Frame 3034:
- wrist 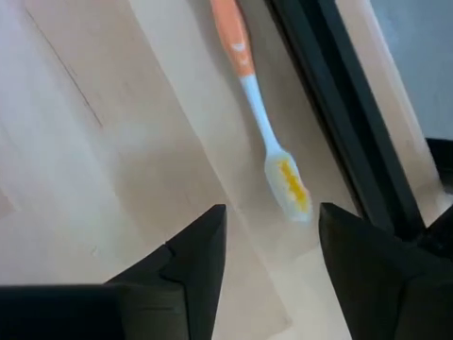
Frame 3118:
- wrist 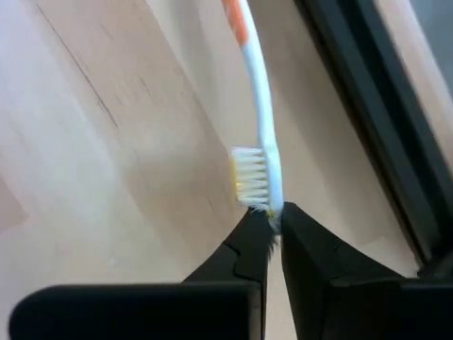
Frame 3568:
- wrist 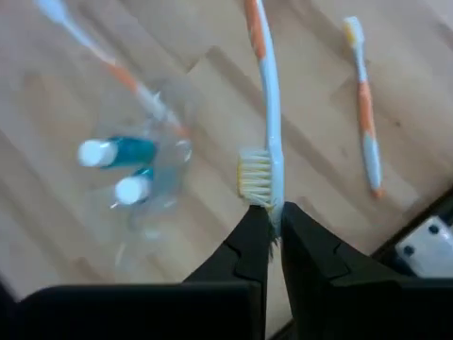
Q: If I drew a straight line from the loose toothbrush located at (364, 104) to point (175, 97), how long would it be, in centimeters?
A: About 20.6 centimetres.
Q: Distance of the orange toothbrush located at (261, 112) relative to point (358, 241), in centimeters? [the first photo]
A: About 8.2 centimetres.
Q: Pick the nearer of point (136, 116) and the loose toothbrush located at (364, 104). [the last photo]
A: The loose toothbrush located at (364, 104).
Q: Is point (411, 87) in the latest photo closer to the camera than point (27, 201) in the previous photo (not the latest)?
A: No.
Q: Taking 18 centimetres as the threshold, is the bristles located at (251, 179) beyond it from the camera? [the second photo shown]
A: No.
